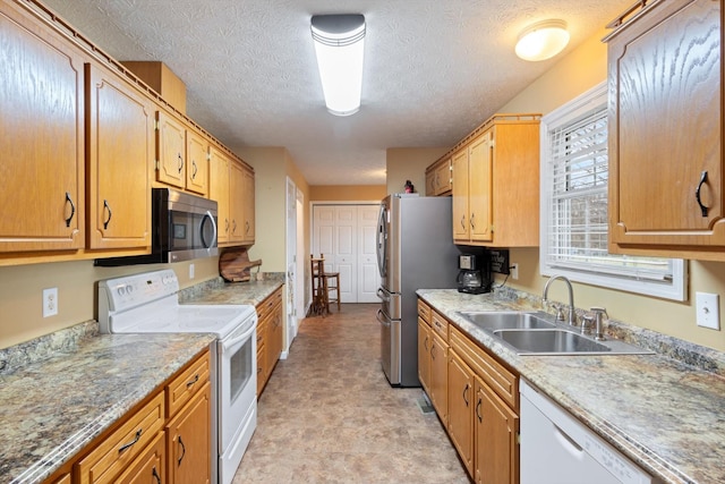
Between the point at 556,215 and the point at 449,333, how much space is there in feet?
3.39

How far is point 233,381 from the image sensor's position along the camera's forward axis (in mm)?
2020

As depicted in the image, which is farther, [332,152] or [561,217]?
[332,152]

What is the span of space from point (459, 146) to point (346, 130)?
3.73 feet

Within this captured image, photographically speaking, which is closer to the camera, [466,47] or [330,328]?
[466,47]

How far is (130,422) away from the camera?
1.09 metres

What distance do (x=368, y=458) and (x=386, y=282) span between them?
1521 millimetres

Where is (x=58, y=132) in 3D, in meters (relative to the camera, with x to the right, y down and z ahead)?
(-1.03, -0.37, 1.15)

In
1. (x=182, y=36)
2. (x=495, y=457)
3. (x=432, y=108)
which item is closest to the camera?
(x=495, y=457)

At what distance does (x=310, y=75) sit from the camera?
2240 mm

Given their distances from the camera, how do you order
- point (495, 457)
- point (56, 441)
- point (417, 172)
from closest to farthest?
point (56, 441) → point (495, 457) → point (417, 172)

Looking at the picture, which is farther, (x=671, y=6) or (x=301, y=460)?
(x=301, y=460)

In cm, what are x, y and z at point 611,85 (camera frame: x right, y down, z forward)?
(91, -57, 124)

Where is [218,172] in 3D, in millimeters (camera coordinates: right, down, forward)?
(-1196, -572, 2805)

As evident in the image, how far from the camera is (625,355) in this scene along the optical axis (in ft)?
4.53

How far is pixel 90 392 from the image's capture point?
107 centimetres

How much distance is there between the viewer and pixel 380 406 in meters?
2.79

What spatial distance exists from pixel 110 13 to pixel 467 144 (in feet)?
7.67

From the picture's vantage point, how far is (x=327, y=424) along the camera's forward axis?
2514 millimetres

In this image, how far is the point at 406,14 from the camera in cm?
163

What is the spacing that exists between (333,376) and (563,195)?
2582 mm

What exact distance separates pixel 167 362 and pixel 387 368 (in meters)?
2.29

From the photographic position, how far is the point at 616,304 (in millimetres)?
1646
